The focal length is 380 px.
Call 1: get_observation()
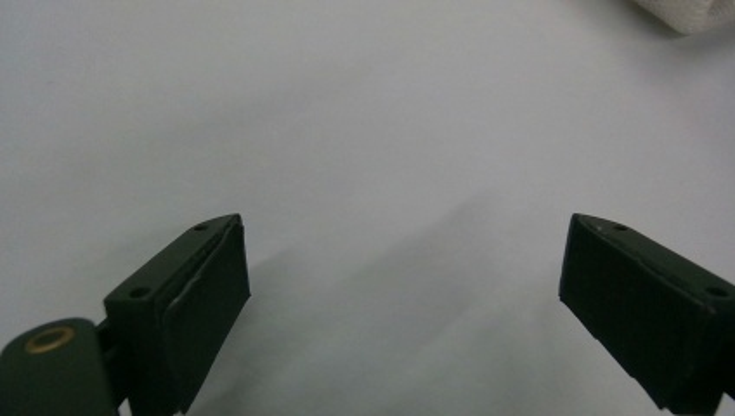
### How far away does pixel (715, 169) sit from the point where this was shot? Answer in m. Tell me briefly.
Close to 0.188 metres.

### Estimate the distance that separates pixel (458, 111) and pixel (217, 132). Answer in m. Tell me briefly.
Just about 0.104 metres.

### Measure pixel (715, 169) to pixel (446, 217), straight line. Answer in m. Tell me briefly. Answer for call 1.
Estimated: 0.153 metres.

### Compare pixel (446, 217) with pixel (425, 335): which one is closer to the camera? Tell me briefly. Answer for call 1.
The nearer one is pixel (425, 335).

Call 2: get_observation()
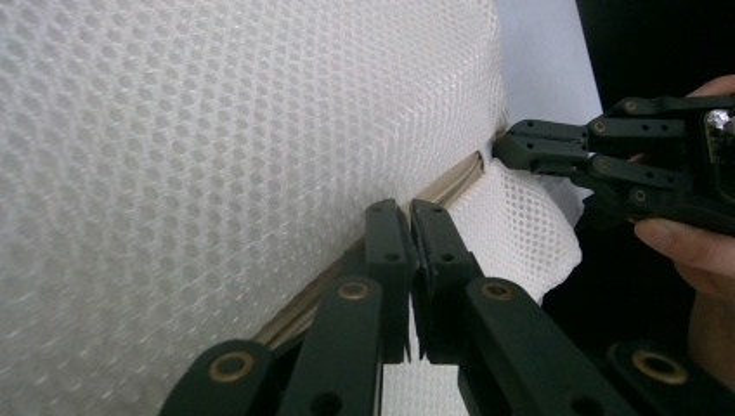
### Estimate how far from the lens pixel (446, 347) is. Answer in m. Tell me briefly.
Around 0.079 metres.

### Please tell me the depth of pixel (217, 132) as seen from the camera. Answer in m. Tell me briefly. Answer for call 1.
It's about 0.143 metres away.

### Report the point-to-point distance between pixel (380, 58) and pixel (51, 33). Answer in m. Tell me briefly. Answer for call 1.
Looks like 0.134 metres.

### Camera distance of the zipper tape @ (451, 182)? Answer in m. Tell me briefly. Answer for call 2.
It's about 0.166 metres away.

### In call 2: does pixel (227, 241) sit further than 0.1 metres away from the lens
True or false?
False.

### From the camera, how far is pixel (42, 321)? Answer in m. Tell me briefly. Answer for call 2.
About 0.065 metres.

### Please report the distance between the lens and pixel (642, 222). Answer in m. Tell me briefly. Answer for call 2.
That's 0.191 metres.

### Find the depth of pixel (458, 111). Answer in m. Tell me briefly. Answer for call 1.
Around 0.172 metres.

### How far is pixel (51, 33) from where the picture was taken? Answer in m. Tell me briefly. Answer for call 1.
Maybe 0.147 metres.

